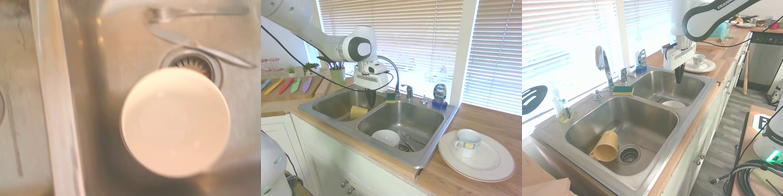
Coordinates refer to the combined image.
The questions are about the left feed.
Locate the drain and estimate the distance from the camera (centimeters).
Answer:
(195,65), 43.8 centimeters

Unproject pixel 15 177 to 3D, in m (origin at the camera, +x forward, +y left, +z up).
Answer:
(0.421, 0.202, -0.134)

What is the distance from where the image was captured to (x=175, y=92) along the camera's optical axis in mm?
353

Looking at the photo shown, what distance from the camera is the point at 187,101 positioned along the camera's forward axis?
0.36 metres

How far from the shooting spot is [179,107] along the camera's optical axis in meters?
0.36

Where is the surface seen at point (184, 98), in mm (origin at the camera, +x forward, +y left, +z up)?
(355, -74, 1)

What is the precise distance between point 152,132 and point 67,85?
6.16 inches

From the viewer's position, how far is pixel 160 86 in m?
0.35

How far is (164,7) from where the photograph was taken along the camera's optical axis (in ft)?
1.43

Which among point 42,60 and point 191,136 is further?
point 191,136

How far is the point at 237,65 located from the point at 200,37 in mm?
84

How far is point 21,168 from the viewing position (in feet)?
1.38

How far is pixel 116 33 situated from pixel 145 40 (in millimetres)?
53

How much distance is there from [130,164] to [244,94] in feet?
0.79

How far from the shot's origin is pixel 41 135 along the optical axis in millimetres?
424

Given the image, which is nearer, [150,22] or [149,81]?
[149,81]

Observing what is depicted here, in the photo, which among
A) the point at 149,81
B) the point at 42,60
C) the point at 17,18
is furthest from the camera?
the point at 17,18

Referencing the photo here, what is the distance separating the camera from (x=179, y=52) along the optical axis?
438 millimetres
